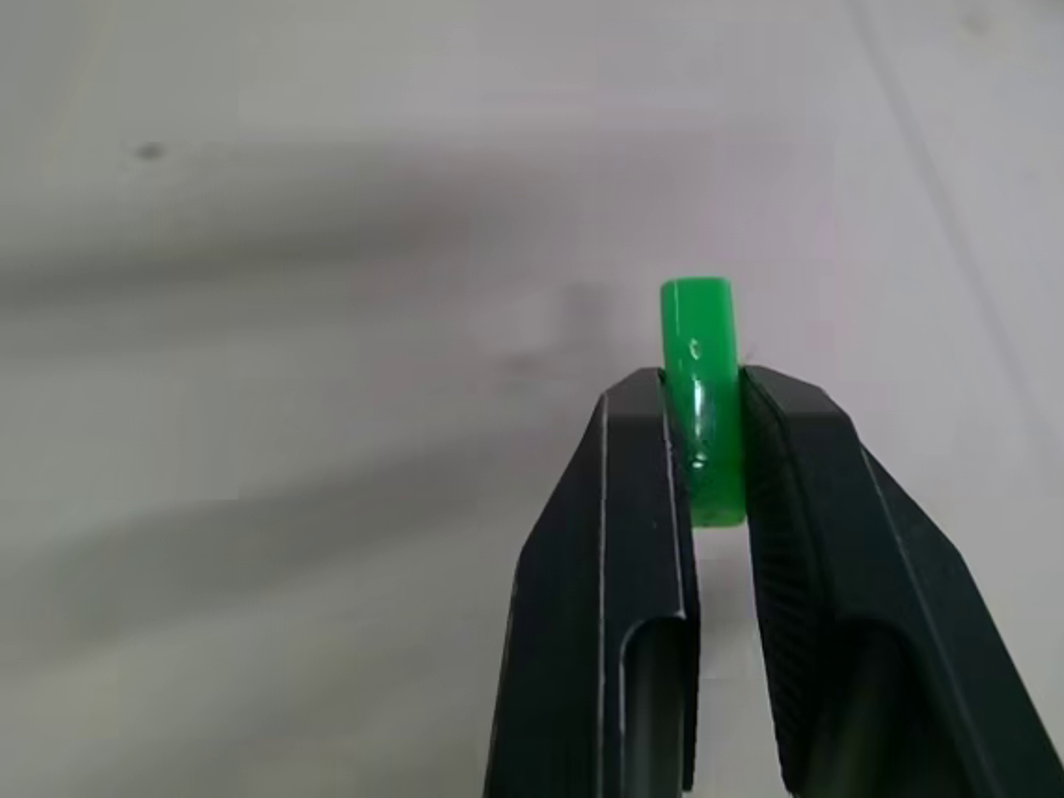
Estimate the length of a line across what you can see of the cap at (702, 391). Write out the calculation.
True size ~ 3.3 cm
Edge pixels: (696, 276), (710, 526)
Apparent size = sqrt((710 - 696)**2 + (526 - 276)**2) = 250 px
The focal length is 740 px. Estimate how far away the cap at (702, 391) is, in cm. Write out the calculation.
Distance = focal length * true size / apparent size = 740 * 3.3 / 250 = 9.8 cm
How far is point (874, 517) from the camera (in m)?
0.066
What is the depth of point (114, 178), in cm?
11.1
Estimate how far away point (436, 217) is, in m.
0.140
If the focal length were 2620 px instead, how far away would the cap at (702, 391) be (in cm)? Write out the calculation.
Distance = focal length * true size / apparent size = 2620 * 3.3 / 250 = 34.6 cm
